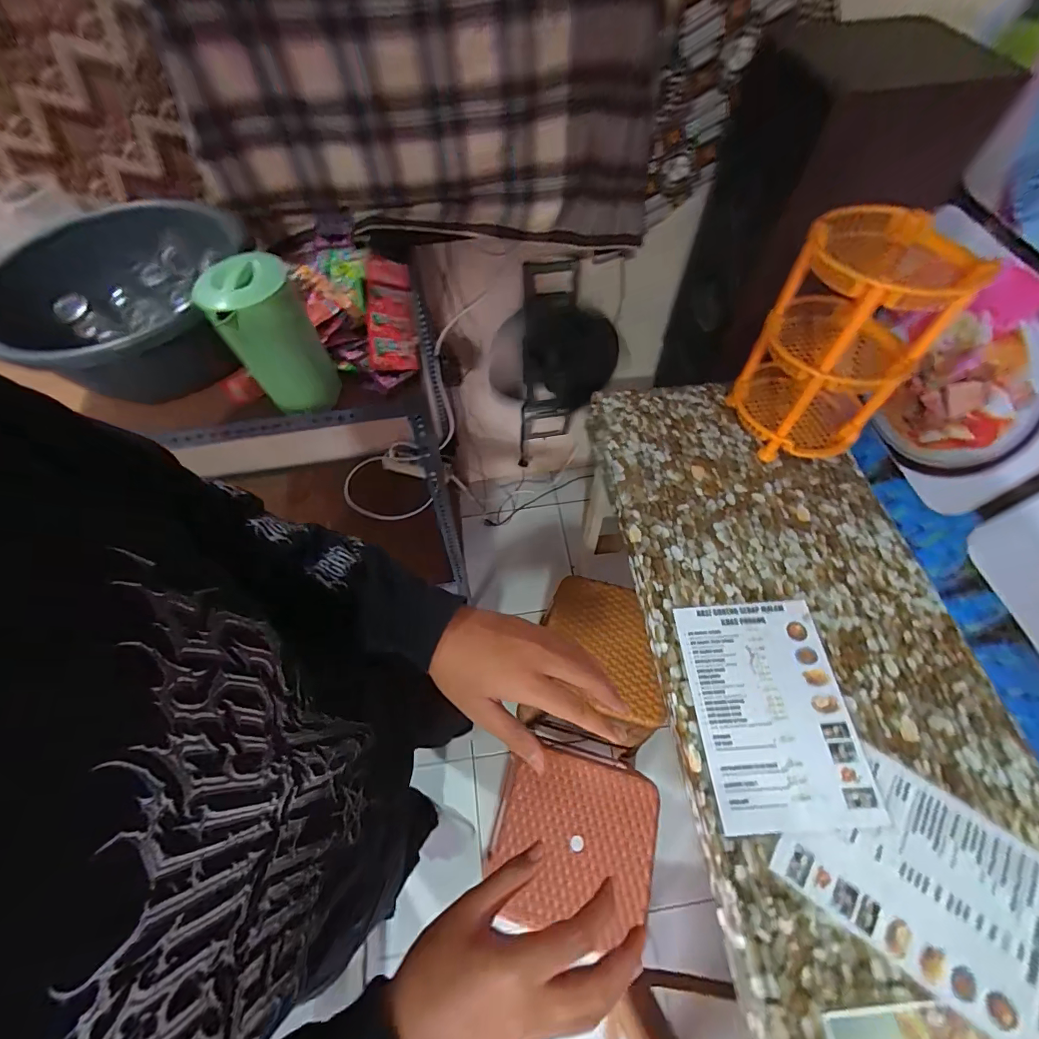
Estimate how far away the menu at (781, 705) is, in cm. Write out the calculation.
Edge pixels: (751, 604), (808, 834)
True span ≈ 33.8 cm
Span in the image = √((808 − 751)² + (834 − 604)²) = 237 px
Focal length ≈ 450 px
Distance = focal length × true span / span in the image = 450 × 33.8 / 237 = 64.2 cm
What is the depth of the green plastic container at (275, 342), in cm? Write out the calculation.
Edge pixels: (220, 261), (334, 406)
True span ≈ 24.5 cm
Span in the image = √((334 − 220)² + (406 − 261)²) = 184 px
Distance = focal length × true span / span in the image = 450 × 24.5 / 184 = 59.9 cm
